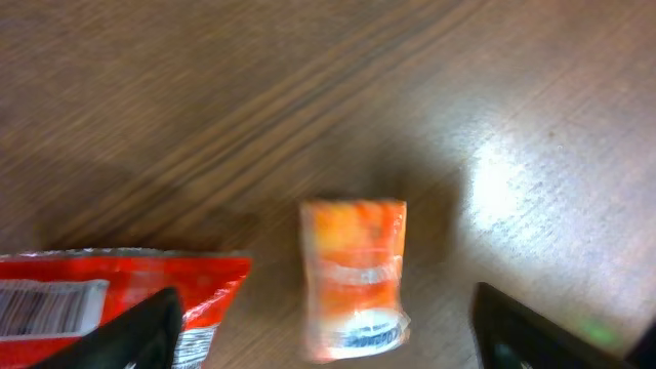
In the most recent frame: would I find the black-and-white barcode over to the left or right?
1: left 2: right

1

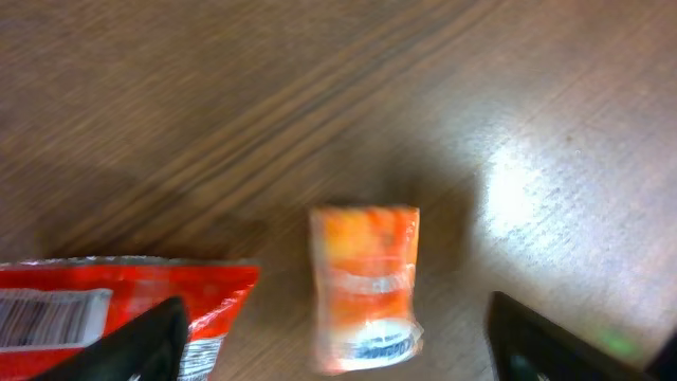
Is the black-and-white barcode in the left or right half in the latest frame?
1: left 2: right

1

